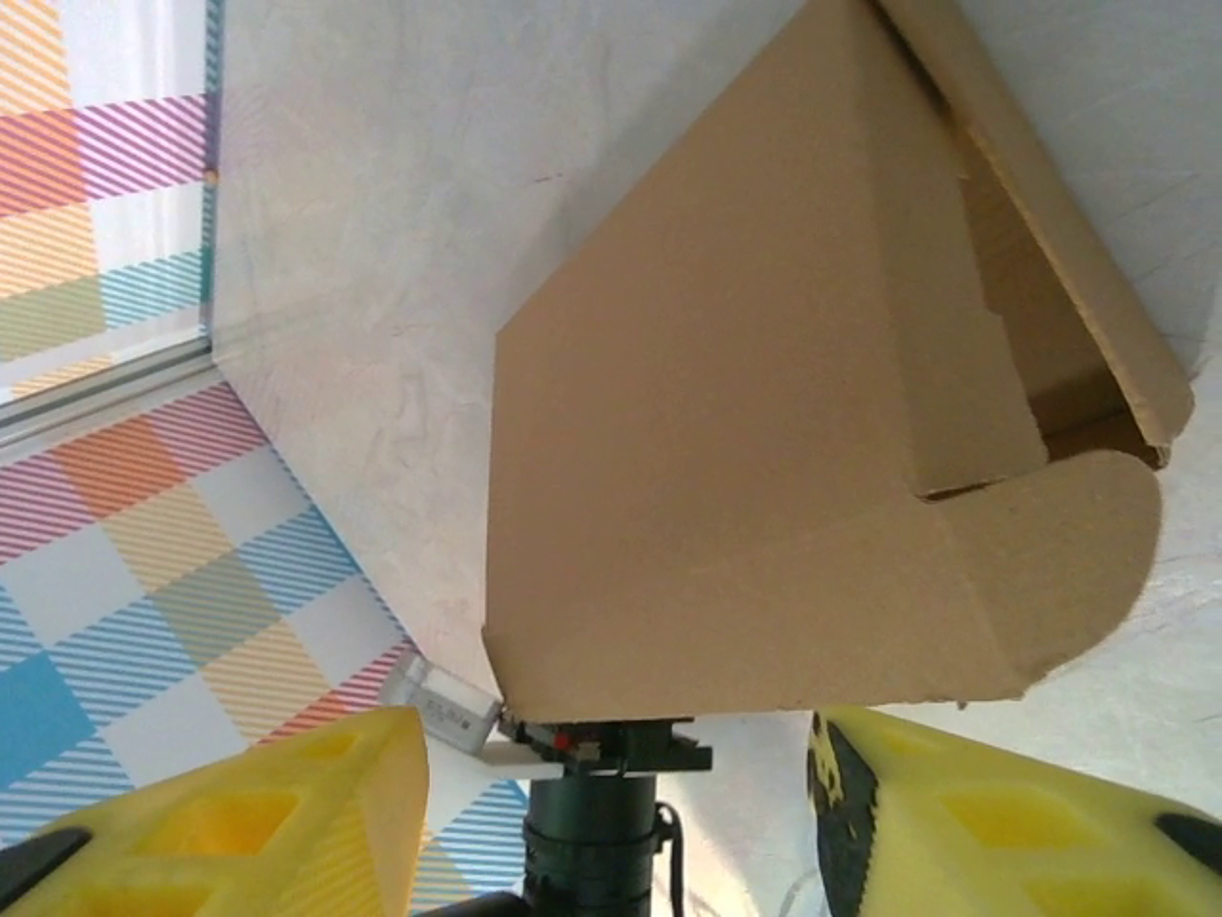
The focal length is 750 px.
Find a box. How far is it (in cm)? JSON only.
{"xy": [842, 409], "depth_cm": 15.5}
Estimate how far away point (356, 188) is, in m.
0.446
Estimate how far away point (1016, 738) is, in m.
0.300
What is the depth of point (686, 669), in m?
0.190
